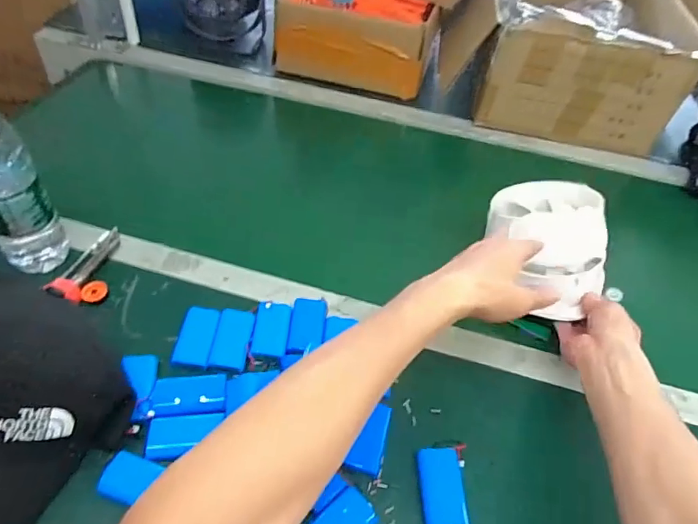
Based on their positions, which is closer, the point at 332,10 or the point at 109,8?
the point at 332,10

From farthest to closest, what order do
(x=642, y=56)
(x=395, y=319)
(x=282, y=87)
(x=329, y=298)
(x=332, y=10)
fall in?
(x=282, y=87) → (x=332, y=10) → (x=642, y=56) → (x=329, y=298) → (x=395, y=319)

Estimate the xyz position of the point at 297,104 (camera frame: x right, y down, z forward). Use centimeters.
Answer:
(-9.2, -27.6, 85.5)

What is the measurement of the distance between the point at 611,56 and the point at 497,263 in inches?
19.98

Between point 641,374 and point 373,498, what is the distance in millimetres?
249

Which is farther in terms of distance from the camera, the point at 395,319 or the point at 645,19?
the point at 645,19

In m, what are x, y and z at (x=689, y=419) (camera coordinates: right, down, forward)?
(0.346, 0.160, 0.513)

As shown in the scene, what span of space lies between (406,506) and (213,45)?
862 millimetres

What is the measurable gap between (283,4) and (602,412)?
75.0 cm

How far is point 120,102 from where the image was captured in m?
0.981

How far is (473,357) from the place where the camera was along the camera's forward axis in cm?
53.2

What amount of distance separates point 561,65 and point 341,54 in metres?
0.353

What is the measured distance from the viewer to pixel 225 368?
482mm

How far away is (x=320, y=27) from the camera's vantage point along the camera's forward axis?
82.5 centimetres

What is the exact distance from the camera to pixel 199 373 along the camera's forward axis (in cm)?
47.5

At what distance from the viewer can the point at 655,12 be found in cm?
89.2

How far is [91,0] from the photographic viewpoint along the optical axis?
0.852 meters

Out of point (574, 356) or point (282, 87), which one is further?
point (282, 87)

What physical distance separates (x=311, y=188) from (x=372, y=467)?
1.854 feet

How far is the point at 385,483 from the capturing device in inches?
17.10

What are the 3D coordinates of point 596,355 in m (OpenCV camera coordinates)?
(0.221, 0.084, 0.449)

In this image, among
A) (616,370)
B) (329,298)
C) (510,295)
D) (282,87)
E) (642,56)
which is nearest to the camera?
(510,295)

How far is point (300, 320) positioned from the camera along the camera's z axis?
529 millimetres
